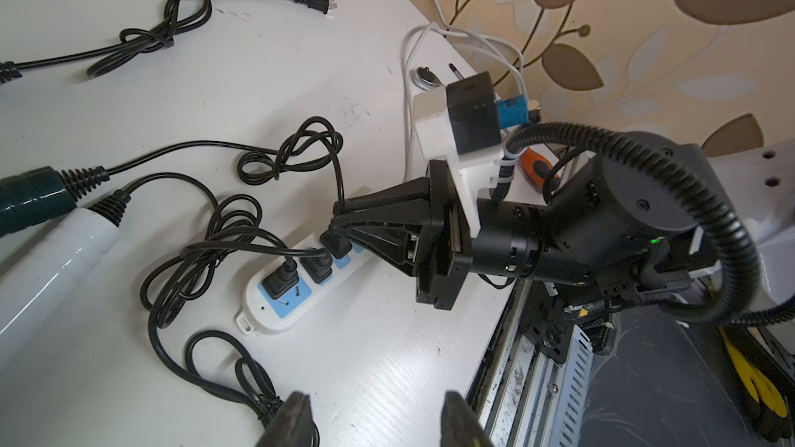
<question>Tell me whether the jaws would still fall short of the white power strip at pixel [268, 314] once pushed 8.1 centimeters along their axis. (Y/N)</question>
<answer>Y.</answer>
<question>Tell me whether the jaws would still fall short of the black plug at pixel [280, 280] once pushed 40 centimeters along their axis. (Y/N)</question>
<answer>N.</answer>
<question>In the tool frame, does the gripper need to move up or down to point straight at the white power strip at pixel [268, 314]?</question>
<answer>It's down.</answer>
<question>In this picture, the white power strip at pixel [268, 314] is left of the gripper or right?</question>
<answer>Going by the photo, left.</answer>
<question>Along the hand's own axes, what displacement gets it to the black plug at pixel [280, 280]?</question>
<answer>You'd move 3.2 inches left, 2.9 inches down and 6.4 inches forward.</answer>
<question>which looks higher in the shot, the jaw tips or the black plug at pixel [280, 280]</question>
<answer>The black plug at pixel [280, 280] is higher in the shot.</answer>
